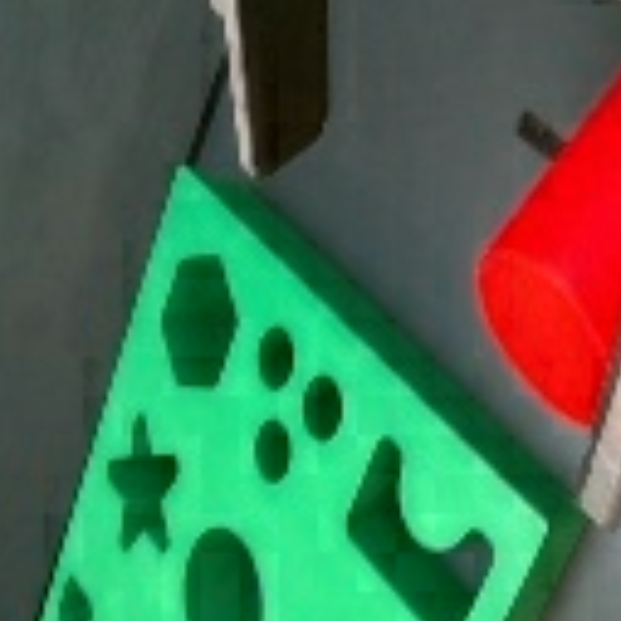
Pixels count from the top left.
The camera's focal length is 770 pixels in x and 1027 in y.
The surface at x=41, y=550 or the surface at x=334, y=227, farther from camera?
the surface at x=41, y=550
I need to know if the surface at x=466, y=26 is closer than 470mm to the camera. Answer yes or no.
yes
Where along the depth axis is the surface at x=139, y=183, counting from the camera?
459mm
Less than 680mm from the camera: is that where the surface at x=422, y=22 is? Answer yes or no.
yes
depth from camera for the surface at x=251, y=393
360mm
Would you say the surface at x=183, y=598 lies more than 200mm from where the camera is? Answer yes or no.
yes
